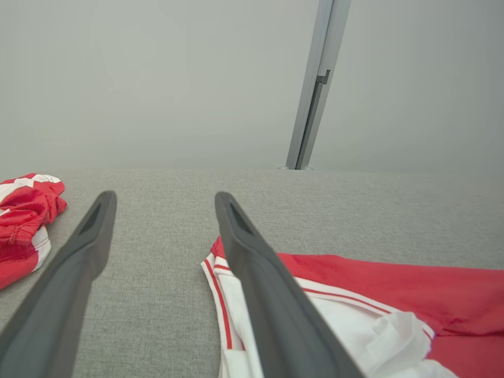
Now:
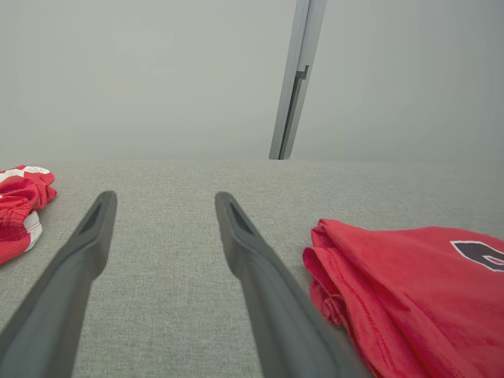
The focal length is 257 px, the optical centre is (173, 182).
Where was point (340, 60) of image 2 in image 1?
[363, 64]
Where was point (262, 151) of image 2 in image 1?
[278, 159]
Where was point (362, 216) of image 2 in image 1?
[397, 238]
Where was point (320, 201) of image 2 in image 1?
[350, 219]
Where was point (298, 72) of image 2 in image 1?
[318, 77]
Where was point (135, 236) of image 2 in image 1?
[150, 257]
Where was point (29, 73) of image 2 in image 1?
[41, 77]
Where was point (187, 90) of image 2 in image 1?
[202, 95]
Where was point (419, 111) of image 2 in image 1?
[446, 119]
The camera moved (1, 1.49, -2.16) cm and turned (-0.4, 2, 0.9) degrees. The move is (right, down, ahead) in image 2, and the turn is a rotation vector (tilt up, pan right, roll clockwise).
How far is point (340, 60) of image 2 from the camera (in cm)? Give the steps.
Match in image 1: (363, 64)
Lens distortion: too large to triangulate
Estimated depth ~ 64.3 cm
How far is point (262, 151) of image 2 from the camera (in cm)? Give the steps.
Match in image 1: (278, 159)
Lens distortion: small
With the camera's turn undone = (278, 159) rotated by (0.4, -2, -0.9) degrees = (267, 156)
Disparity in x = 267 - 262 = 5 px, too small to triangulate
Estimated depth ~ 77.5 cm
